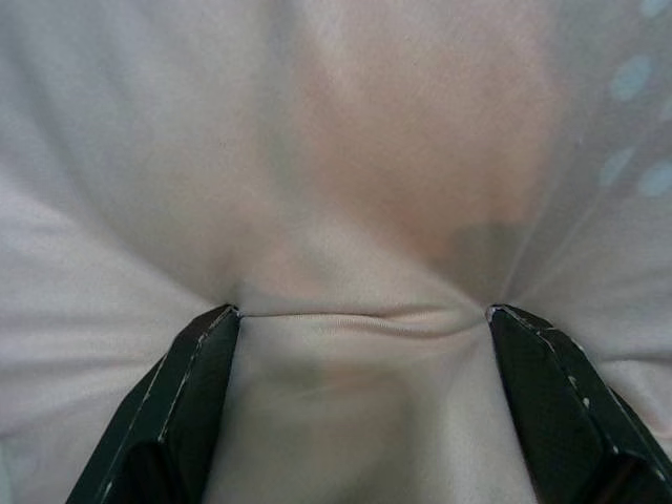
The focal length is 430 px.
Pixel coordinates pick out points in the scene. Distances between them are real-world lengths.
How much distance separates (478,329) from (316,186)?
0.052m

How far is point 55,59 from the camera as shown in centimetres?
8.3

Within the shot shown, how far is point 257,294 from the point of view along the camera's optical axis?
0.103 m

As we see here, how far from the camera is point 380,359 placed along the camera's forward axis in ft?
0.335

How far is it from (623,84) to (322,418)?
8.9cm

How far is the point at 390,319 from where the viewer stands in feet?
0.337

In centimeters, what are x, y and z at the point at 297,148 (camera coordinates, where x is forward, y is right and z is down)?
(8.8, -0.9, -2.1)

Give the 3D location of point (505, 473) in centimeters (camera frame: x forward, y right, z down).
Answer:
(8.7, 3.4, 4.5)

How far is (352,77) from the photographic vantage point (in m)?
0.077

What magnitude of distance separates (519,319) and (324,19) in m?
0.070

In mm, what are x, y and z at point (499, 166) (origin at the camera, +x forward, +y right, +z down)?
(87, 32, -17)

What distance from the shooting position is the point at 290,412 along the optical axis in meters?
0.098

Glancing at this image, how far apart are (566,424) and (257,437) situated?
61 millimetres

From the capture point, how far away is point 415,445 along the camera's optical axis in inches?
3.69

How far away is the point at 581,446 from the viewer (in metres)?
0.071

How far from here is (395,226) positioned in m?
0.093

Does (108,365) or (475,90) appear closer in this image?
(475,90)

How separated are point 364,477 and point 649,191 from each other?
0.081 meters

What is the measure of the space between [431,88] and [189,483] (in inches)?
3.23
